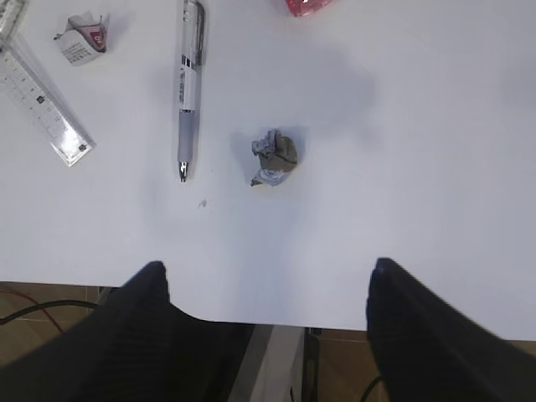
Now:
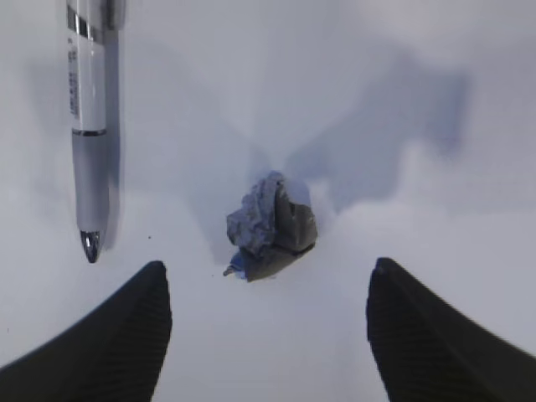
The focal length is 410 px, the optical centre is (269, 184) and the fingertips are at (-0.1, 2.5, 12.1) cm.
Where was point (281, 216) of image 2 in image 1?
[277, 142]
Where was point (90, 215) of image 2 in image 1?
[184, 153]
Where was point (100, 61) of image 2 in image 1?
[194, 78]
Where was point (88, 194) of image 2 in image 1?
[184, 141]
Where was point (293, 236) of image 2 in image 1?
[283, 149]
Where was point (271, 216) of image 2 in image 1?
[273, 143]
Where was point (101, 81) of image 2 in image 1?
[194, 86]
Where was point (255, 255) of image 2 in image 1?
[265, 155]
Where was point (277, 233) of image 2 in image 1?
[275, 149]
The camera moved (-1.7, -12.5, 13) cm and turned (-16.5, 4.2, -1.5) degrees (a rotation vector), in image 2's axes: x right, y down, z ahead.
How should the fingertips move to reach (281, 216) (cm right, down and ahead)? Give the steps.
Match in image 1: (277, 142)
Lens distortion: small
With the camera's turn undone = (277, 142) rotated by (16.5, -4.2, 1.5) degrees = (249, 15)
Disparity in y = 15 - 216 = -201 px
Pixels from centre = 15 - 184 = -169 px
Depth = (focal length · move down - pixels from centre · move ahead) / disparity = (410 · (-12.5) - (-169) · 13) / (-201) = (-5125 - (-2197)) / (-201) = -2928 / (-201) = 14.6 cm
Right of the camera = (x - centre x) · depth / focal length = (281 - 269) · 14.6 / 410 = 0.4 cm
Down from the camera = (y - centre y) · depth / focal length = (216 - 184) · 14.6 / 410 = 1.1 cm
From the fingertips = (right, down, depth) - fingertips = (0.4, 1.1, 14.6) - (-0.1, 2.5, 12.1) = (0.5, -1.4, 2.5) cm
Between the fingers? no
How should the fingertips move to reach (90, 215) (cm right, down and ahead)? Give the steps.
Match in image 1: (184, 153)
Lens distortion: small
With the camera's turn undone = (184, 153) rotated by (16.5, -4.2, 1.5) degrees = (147, 23)
Disparity in y = 23 - 215 = -192 px
Pixels from centre = 23 - 184 = -161 px
Depth = (focal length · move down - pixels from centre · move ahead) / disparity = (410 · (-12.5) - (-161) · 13) / (-192) = (-5125 - (-2093)) / (-192) = -3032 / (-192) = 15.8 cm
Right of the camera = (x - centre x) · depth / focal length = (90 - 269) · 15.8 / 410 = -6.9 cm
Down from the camera = (y - centre y) · depth / focal length = (215 - 184) · 15.8 / 410 = 1.2 cm
From the fingertips = (right, down, depth) - fingertips = (-6.9, 1.2, 15.8) - (-0.1, 2.5, 12.1) = (-6.8, -1.3, 3.7) cm
Between the fingers? no
